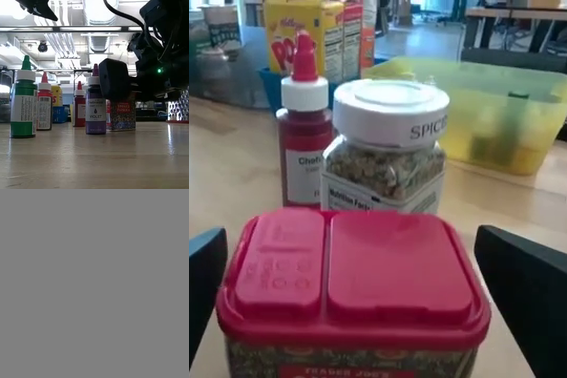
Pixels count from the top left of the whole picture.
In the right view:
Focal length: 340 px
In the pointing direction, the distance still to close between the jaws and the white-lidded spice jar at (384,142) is 2.3 centimeters.
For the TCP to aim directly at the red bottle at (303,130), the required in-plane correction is 2.5 centimeters to the left and 1.7 centimeters up.
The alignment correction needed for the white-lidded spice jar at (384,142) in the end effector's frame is 0.9 centimeters to the right and 2.9 centimeters up.
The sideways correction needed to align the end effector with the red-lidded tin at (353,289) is 0.4 centimeters to the left.
